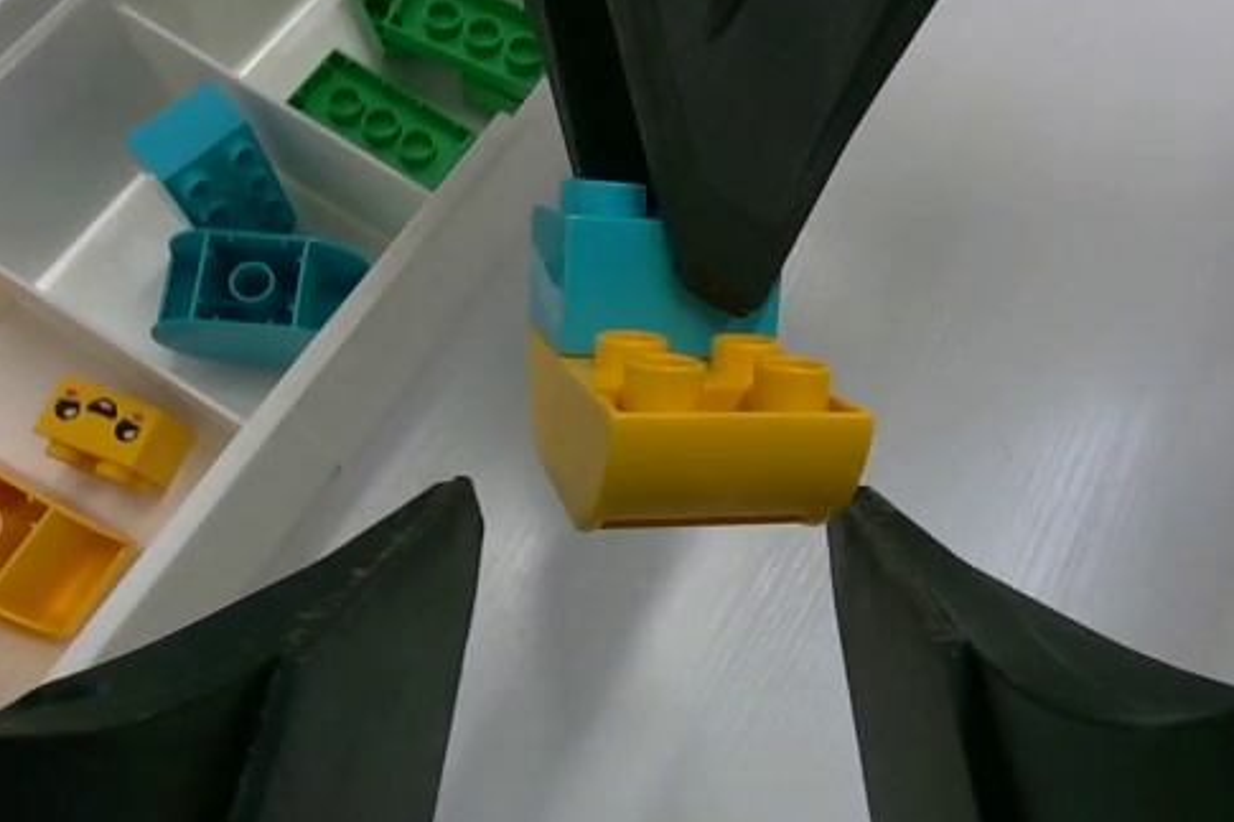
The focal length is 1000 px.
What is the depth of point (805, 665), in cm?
33.6
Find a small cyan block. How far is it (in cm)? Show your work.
Position in the image: (197, 143)
Edges: (175, 205), (260, 148)
Size in pixels = √((260 - 175)² + (205 - 148)²) = 102 px
Physical size ≈ 3.0 cm
Depth = focal length · physical size / size in pixels = 1000 · 3.0 / 102 = 29.4 cm
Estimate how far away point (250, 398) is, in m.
0.336
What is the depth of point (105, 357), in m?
0.308
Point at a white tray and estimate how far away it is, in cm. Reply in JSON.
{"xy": [21, 230], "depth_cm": 32.1}
